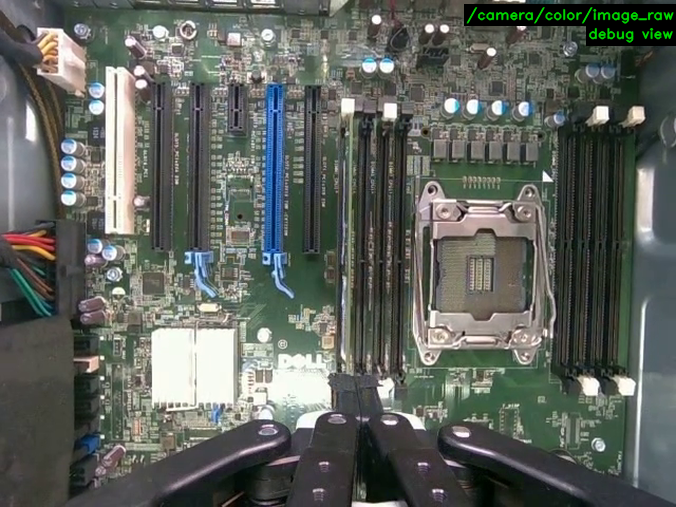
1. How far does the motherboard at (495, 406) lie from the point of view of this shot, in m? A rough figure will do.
0.24
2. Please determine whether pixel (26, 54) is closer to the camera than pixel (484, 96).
yes
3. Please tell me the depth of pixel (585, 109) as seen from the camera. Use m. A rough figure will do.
0.22
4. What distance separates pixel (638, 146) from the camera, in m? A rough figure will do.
0.24
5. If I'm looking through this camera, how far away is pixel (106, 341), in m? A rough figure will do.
0.23
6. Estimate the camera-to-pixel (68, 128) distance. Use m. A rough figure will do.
0.23
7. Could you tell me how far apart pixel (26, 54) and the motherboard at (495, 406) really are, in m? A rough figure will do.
0.29
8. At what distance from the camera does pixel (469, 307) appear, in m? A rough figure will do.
0.23
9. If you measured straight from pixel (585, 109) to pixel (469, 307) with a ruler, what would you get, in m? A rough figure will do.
0.12
